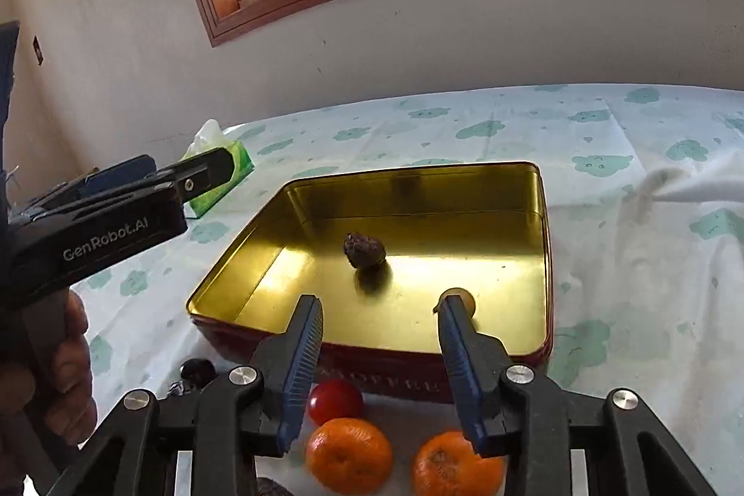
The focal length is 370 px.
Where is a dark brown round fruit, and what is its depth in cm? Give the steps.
Pixel: (363, 251)
Edge pixels: (344, 250), (385, 250)
Apparent size = 385 - 344 = 41 px
Actual size ≈ 3.2 cm
Distance = focal length × actual size / apparent size = 370 × 3.2 / 41 = 28.9 cm
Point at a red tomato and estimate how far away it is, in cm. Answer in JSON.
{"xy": [333, 399], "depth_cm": 17.5}
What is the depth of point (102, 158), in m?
1.66
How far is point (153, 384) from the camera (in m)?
0.23
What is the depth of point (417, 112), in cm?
56.8
